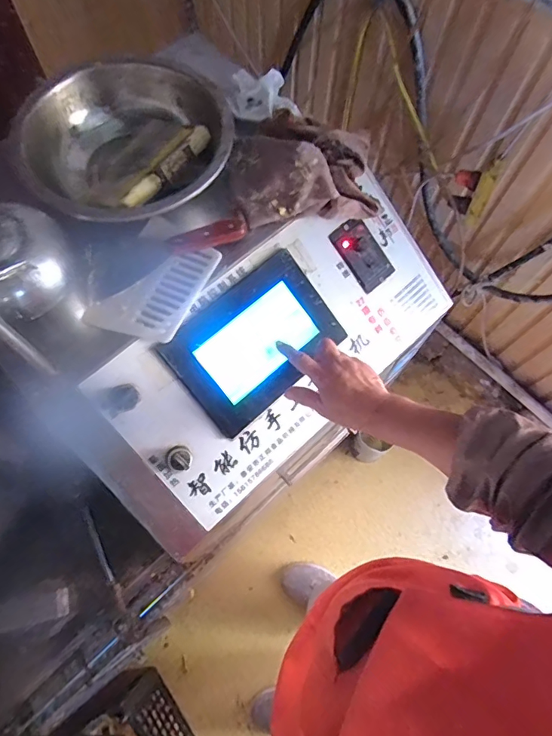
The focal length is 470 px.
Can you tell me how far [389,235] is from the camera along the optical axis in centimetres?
68.5

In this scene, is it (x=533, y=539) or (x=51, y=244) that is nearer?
(x=533, y=539)

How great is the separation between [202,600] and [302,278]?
0.944 metres

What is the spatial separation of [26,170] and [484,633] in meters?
0.648

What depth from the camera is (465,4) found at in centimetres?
90.2

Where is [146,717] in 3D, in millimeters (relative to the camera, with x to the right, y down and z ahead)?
(-265, 716, 960)

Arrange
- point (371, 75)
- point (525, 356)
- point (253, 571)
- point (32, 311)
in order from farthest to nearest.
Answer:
point (525, 356) → point (253, 571) → point (371, 75) → point (32, 311)

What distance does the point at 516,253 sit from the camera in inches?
45.68

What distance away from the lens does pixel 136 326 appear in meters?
0.569

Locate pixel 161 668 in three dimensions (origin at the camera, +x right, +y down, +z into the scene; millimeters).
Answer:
(-279, 734, 1145)

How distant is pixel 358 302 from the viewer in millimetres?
662

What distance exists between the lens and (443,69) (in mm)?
997

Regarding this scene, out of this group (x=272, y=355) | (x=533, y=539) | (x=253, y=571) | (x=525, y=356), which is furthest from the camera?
(x=525, y=356)

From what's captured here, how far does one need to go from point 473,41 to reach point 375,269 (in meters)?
0.623

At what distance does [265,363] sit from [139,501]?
30.5 centimetres

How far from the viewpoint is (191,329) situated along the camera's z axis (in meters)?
0.573

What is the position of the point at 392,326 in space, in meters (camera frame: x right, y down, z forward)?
(0.170, -0.060, 0.683)

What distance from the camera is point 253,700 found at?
116.1cm

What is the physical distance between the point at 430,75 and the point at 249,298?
77.8 cm

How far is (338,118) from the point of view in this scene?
1.280 metres

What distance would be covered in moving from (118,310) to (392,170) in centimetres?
94.5

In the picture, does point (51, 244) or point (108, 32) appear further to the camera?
point (108, 32)

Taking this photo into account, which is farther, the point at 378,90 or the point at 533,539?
the point at 378,90
